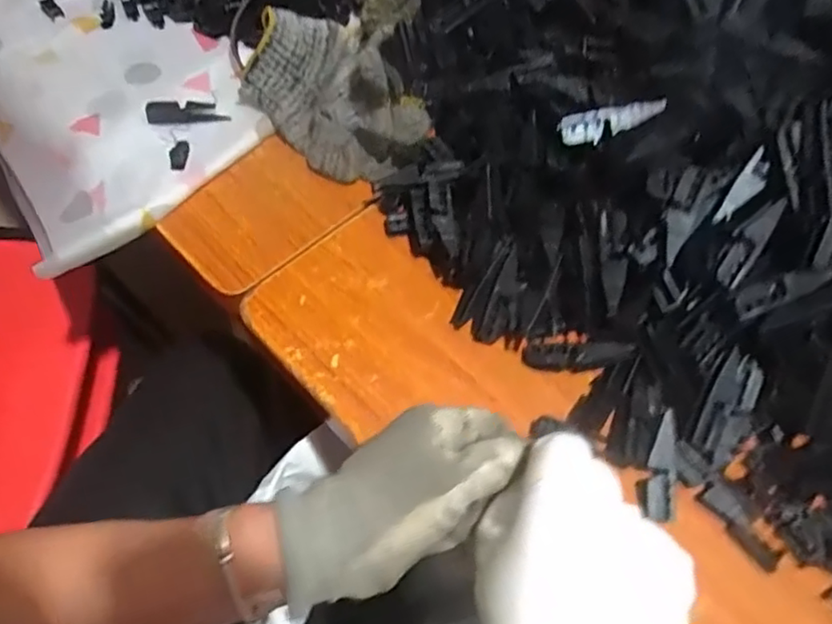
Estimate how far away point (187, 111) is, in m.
0.509
